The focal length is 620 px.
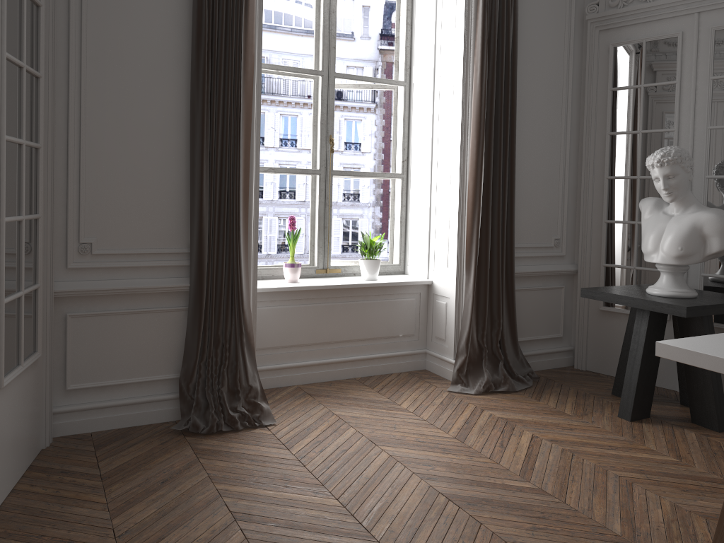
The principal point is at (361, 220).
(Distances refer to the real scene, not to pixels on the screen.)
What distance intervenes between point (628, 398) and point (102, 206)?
3259 mm

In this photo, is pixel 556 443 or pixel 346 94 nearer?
pixel 556 443

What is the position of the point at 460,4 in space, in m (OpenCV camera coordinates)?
(0.70, -1.54, 4.45)

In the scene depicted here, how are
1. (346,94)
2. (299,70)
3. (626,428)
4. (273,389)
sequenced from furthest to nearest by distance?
1. (346,94)
2. (299,70)
3. (273,389)
4. (626,428)

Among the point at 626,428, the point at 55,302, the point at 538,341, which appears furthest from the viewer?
the point at 538,341

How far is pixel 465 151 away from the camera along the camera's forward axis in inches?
175

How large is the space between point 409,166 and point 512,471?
2617mm

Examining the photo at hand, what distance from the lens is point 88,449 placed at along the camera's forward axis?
3.14 m

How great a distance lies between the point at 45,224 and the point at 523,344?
3.42 m

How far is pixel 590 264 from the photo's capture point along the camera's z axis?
4.85 meters

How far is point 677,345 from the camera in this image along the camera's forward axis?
247 centimetres

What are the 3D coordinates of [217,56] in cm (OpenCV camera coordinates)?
(-83, -94, 357)

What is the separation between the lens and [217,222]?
3591 millimetres

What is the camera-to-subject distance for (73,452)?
3104mm

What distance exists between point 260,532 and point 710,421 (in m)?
2.73

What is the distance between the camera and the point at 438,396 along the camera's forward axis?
4.14 metres

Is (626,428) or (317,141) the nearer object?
(626,428)

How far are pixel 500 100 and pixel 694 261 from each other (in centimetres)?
164

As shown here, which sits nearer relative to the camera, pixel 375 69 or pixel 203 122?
pixel 203 122

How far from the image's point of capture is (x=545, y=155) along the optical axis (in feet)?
15.8

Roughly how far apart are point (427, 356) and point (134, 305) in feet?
7.44

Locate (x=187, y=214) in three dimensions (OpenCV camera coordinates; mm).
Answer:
(-1000, -35, 3584)

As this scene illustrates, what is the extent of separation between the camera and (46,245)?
310cm
